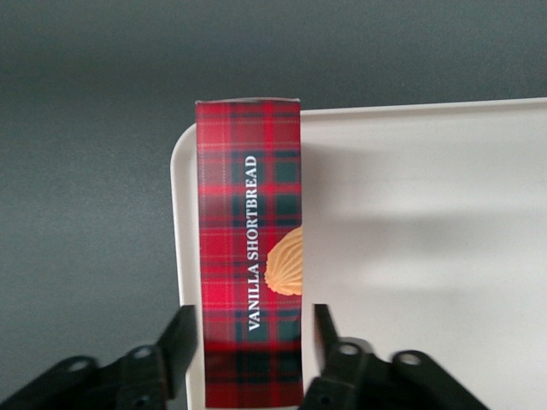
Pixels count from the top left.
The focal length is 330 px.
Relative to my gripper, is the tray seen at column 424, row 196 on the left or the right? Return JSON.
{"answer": "right"}
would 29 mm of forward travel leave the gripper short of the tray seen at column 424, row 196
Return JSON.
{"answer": true}
